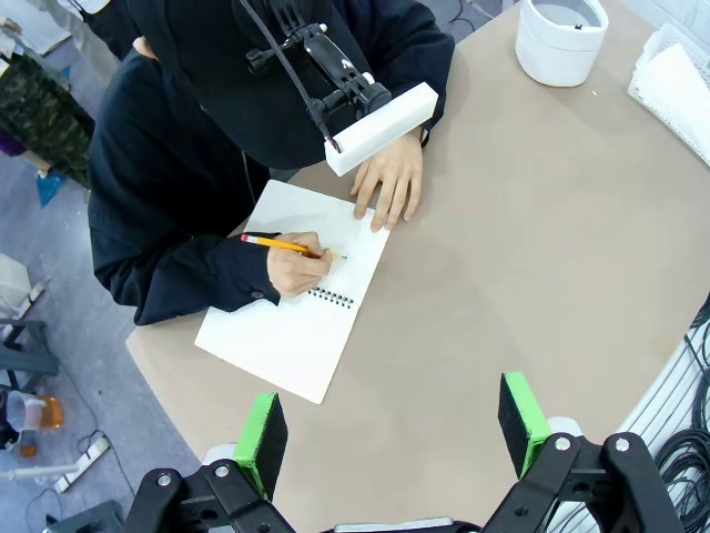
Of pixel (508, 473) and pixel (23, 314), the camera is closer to pixel (508, 473).
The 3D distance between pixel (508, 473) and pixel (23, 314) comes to 239 cm.
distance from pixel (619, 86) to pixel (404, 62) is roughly 40 cm
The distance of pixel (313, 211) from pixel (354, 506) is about 41 cm.
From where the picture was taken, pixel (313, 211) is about 58 cm away.
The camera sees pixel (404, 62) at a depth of 54 cm.
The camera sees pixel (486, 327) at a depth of 50 cm.
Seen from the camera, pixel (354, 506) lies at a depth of 46 cm.
